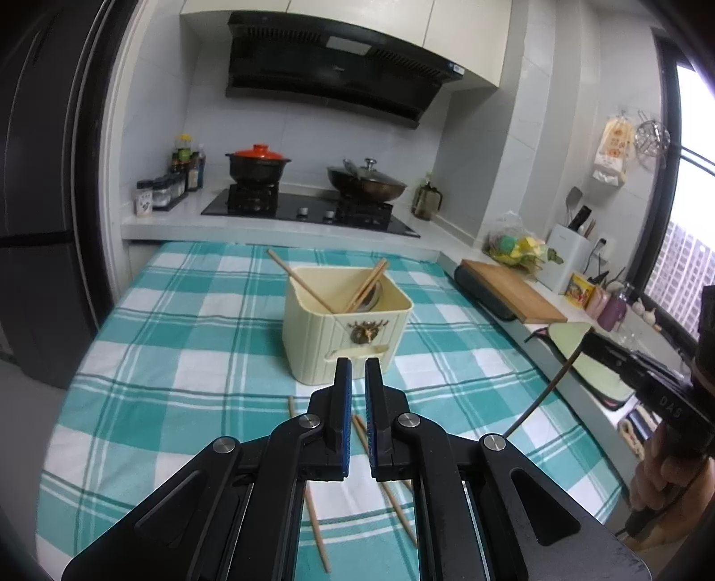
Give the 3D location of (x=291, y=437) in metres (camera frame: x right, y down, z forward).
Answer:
(-0.017, 0.037, 0.065)

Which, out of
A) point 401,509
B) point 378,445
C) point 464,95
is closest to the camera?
point 378,445

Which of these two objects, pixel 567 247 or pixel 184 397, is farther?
pixel 567 247

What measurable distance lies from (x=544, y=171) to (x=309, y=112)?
1.03 metres

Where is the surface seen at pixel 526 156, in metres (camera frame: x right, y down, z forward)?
(0.692, -0.564, 0.851)

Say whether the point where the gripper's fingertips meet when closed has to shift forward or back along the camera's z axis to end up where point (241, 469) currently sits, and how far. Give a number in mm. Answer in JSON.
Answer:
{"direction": "back", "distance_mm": 75}

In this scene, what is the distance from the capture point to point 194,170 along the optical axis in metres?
0.91

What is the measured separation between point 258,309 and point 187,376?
0.20 m

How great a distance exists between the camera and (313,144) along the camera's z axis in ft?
3.63

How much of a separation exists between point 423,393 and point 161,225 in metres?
0.75

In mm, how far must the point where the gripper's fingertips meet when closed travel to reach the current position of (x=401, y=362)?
340

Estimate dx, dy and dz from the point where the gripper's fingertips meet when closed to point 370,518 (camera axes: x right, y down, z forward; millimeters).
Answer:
(16, 195, 87)

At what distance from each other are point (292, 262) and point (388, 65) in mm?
884

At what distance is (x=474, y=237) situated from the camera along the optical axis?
1013 millimetres

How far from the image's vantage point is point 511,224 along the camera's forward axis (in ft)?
3.04

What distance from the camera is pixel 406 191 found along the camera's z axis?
1338 mm

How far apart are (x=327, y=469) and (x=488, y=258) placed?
1063 millimetres

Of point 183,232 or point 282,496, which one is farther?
point 183,232

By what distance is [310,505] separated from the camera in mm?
220

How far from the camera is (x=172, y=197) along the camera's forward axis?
0.74m

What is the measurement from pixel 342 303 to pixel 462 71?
3.288ft

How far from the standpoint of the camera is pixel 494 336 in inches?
23.41

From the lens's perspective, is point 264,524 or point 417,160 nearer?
point 264,524

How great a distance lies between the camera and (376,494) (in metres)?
0.24

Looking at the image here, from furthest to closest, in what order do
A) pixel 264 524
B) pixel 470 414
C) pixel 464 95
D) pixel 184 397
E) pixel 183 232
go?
pixel 464 95 → pixel 183 232 → pixel 470 414 → pixel 184 397 → pixel 264 524

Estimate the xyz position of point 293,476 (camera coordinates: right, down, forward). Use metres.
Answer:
(-0.014, 0.041, 0.051)

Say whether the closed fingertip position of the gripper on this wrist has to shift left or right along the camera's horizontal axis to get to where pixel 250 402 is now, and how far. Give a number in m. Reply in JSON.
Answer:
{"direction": "left", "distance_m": 0.133}
